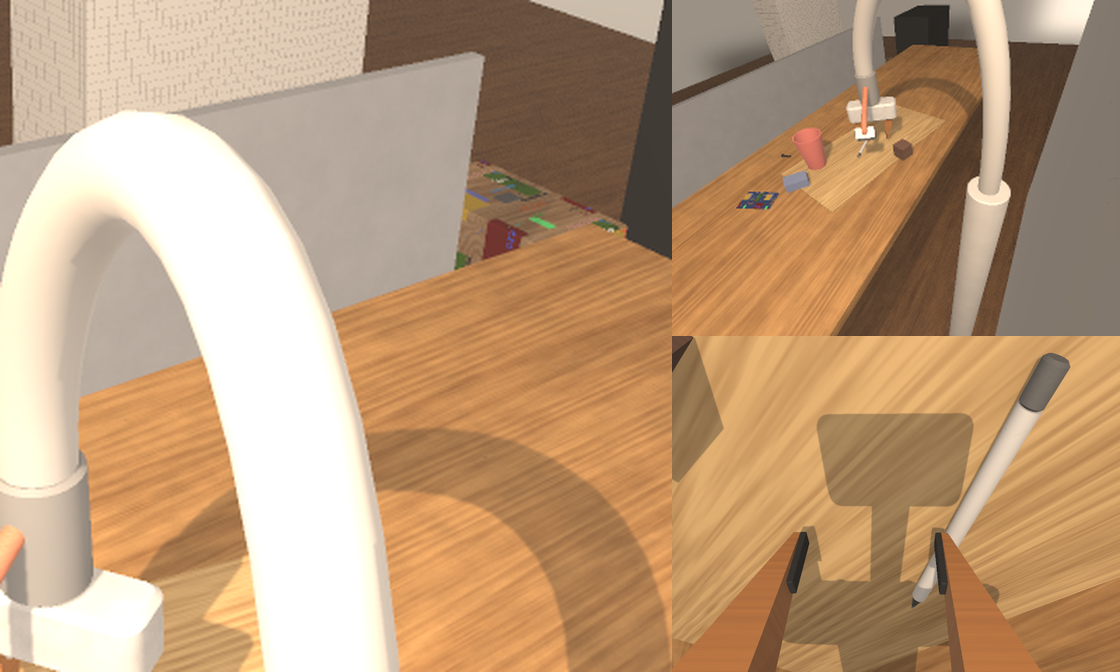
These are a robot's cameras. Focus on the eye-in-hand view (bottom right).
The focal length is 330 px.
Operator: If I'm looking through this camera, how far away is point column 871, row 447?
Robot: Roughly 114 millimetres
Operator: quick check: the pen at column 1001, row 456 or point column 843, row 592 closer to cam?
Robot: The pen at column 1001, row 456
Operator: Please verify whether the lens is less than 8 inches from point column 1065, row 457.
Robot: Yes
